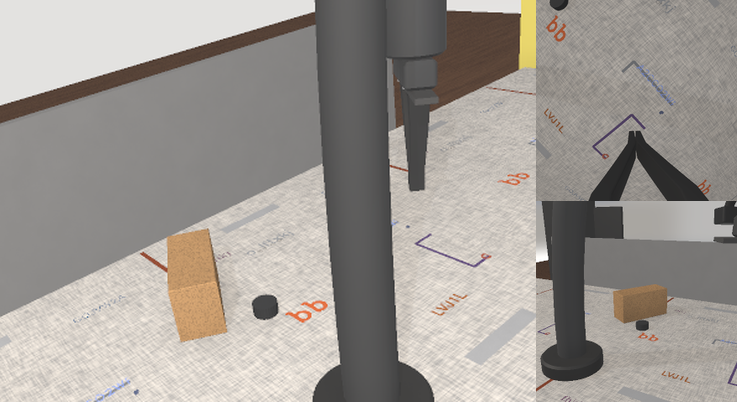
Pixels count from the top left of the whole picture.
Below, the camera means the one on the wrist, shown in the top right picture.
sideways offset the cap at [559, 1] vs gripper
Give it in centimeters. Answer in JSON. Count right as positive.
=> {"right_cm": -9.8}
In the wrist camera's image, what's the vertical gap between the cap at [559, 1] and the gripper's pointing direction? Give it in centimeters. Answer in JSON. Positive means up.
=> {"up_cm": 15.9}
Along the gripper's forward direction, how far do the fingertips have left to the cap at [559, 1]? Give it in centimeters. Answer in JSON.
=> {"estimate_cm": 6.3}
